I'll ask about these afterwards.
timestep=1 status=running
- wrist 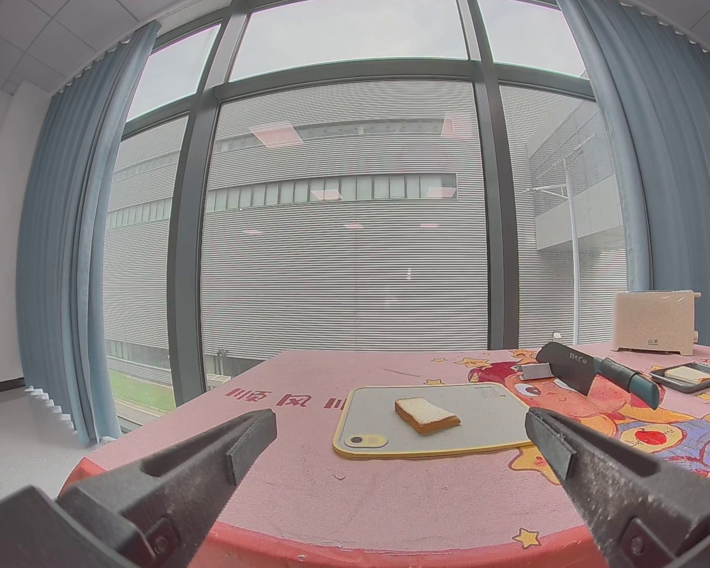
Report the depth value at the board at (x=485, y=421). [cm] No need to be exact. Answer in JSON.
{"value_cm": 29}

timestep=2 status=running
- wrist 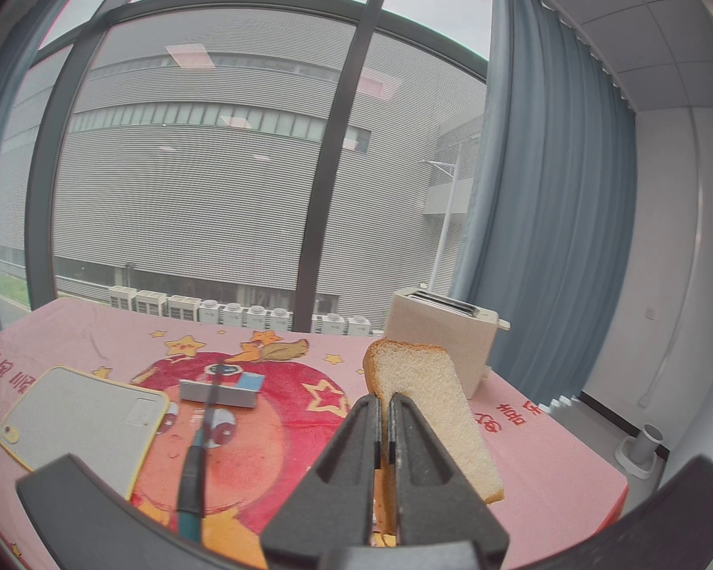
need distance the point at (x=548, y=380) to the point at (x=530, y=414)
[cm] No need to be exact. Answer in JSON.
{"value_cm": 133}

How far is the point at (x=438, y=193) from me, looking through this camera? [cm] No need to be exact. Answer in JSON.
{"value_cm": 88}

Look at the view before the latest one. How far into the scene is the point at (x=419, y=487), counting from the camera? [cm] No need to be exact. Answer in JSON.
{"value_cm": 20}

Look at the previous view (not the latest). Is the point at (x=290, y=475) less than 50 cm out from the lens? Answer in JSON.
{"value": true}

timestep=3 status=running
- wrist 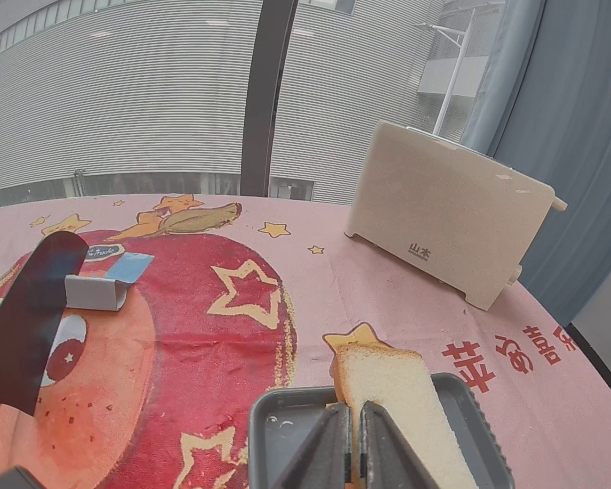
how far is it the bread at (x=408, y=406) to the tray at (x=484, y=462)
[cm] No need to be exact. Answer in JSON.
{"value_cm": 11}

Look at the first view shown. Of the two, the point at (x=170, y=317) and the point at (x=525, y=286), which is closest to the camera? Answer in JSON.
{"value": "point at (x=525, y=286)"}

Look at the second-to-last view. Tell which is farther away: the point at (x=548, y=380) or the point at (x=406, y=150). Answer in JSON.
{"value": "point at (x=548, y=380)"}

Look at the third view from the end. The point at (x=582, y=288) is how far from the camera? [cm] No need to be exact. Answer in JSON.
{"value_cm": 91}

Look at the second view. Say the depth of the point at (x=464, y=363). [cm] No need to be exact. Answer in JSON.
{"value_cm": 39}

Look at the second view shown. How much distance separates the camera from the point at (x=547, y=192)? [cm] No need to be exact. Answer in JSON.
{"value_cm": 79}

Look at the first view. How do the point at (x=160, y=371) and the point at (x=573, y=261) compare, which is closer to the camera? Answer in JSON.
{"value": "point at (x=573, y=261)"}

